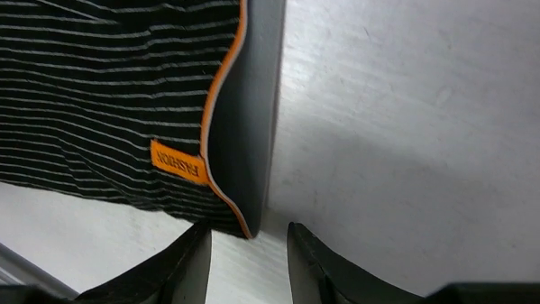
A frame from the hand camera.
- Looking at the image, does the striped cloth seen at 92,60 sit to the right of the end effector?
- no
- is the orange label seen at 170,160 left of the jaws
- yes
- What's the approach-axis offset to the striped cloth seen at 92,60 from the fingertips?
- 5 centimetres
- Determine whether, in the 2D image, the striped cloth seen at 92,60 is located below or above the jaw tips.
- above
